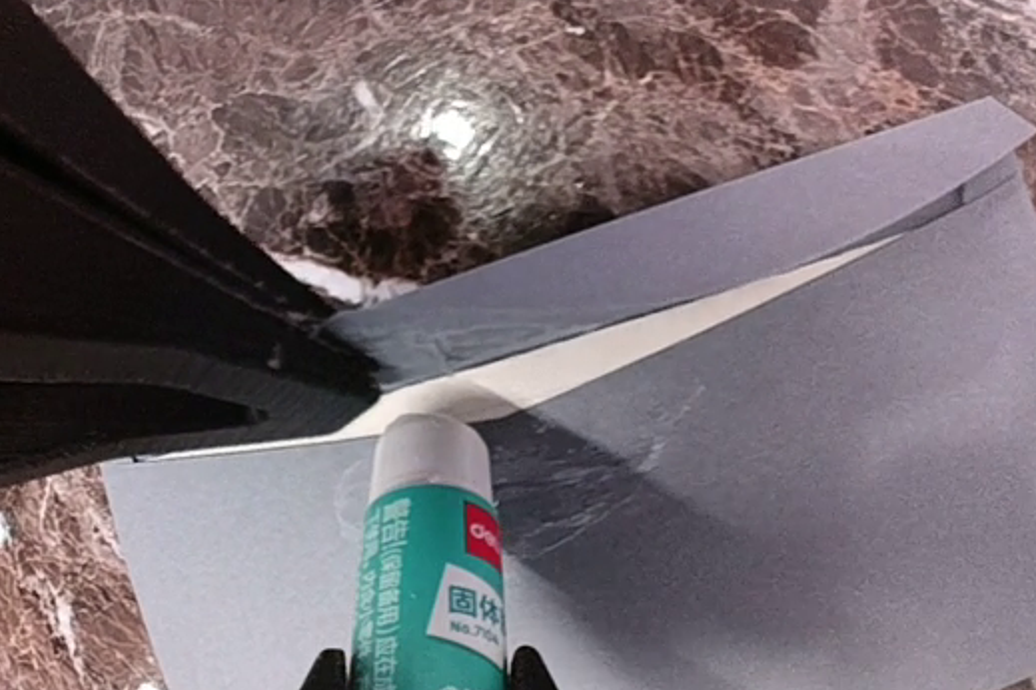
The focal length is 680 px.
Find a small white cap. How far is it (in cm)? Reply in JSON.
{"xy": [424, 449], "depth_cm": 11.4}
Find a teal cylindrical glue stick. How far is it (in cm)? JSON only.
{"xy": [428, 673], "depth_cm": 8.0}
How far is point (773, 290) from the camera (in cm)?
10.8
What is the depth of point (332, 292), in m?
0.142
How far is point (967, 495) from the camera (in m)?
0.094
